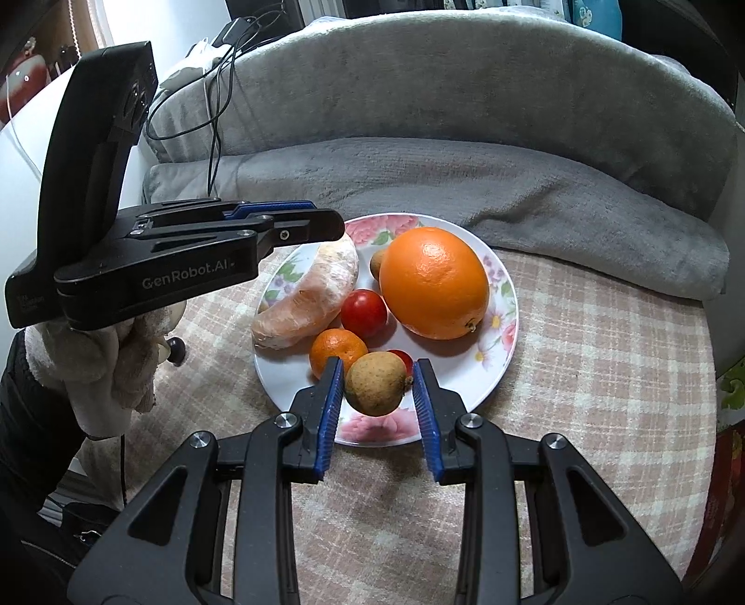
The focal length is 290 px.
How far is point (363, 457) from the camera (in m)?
0.16
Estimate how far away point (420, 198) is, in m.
0.25
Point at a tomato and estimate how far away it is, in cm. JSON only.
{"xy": [364, 313], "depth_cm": 18.1}
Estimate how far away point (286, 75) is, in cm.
22.1
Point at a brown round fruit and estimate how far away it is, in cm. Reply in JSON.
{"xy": [376, 383], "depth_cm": 11.2}
